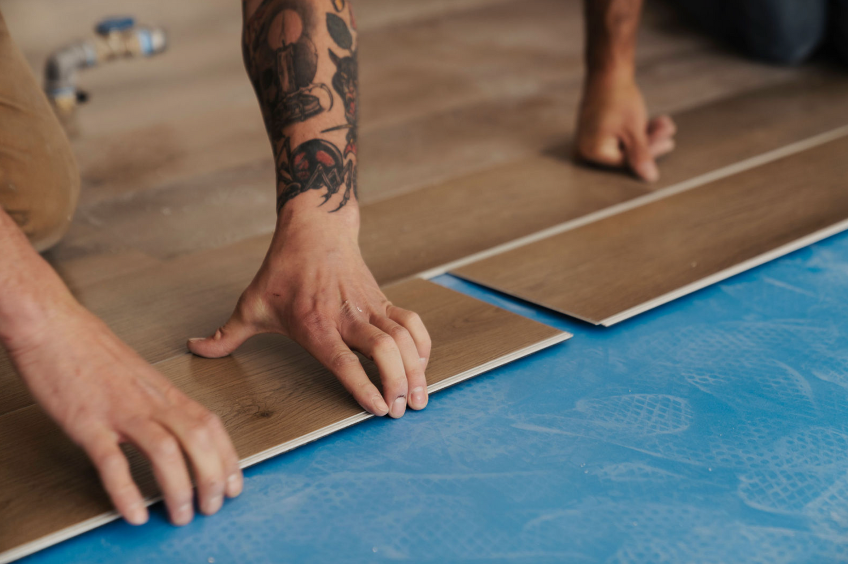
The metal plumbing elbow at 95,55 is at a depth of 4.2 feet.
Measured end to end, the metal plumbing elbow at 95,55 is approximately 0.5 feet.
